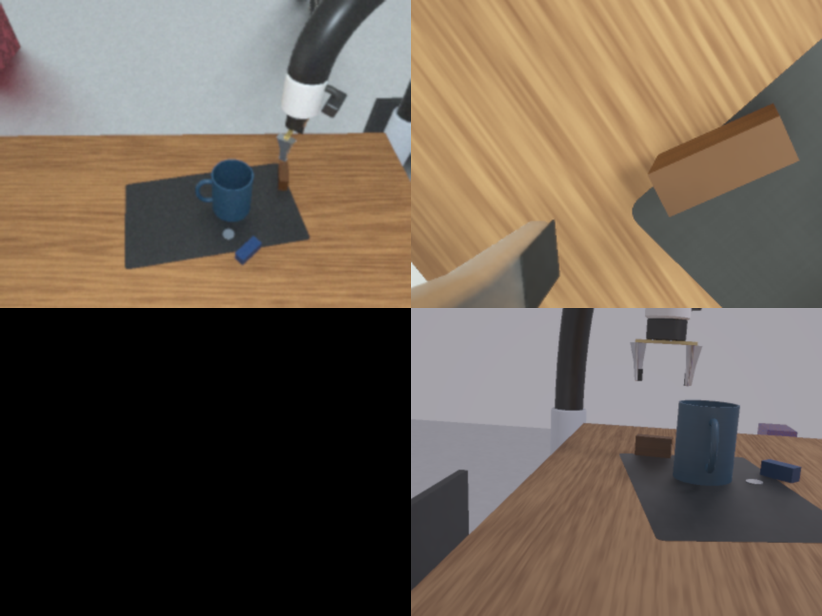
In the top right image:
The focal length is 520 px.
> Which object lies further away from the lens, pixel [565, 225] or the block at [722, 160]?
pixel [565, 225]
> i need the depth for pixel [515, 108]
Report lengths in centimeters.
about 26.8 centimeters
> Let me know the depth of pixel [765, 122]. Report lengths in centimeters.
about 21.0 centimeters
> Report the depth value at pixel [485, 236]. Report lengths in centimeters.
about 29.0 centimeters
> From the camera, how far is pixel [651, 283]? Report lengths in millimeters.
about 278 millimeters
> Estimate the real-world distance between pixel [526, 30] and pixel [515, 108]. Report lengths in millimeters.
about 38 millimeters
